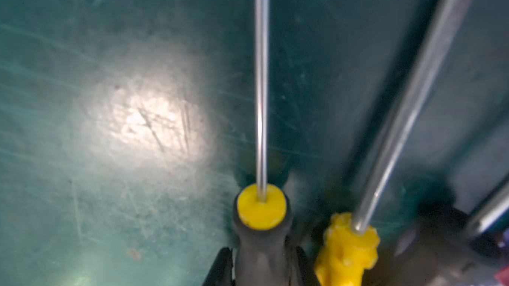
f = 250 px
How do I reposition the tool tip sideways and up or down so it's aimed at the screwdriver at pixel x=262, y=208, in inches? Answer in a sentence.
Shift it 0.1 inches left and 1.5 inches up.
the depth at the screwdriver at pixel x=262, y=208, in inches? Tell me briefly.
About 2.8 inches.
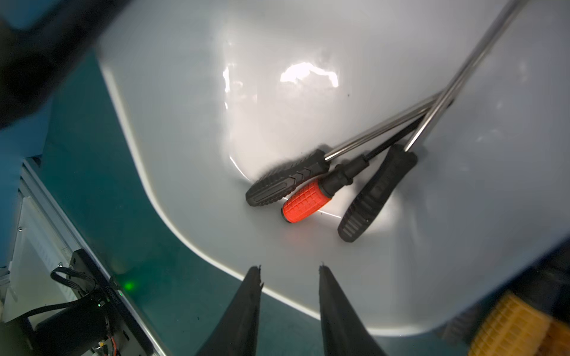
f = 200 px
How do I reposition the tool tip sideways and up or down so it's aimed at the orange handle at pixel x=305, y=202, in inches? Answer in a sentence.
Shift it 0.4 inches right and 0.3 inches up.
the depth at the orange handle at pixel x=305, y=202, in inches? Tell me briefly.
About 5.5 inches.
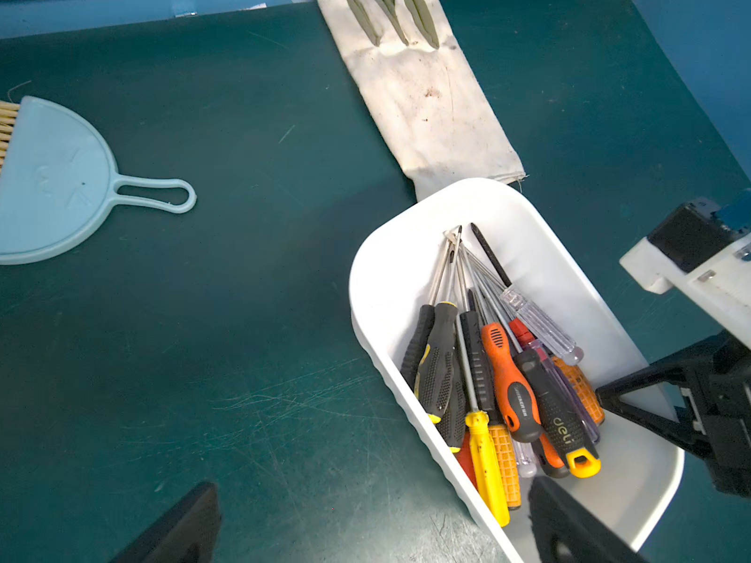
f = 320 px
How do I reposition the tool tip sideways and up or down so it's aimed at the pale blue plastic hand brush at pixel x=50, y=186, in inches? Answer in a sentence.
Shift it 8.7 inches left and 2.1 inches up.
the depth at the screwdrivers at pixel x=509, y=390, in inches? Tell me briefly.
About 9.1 inches.
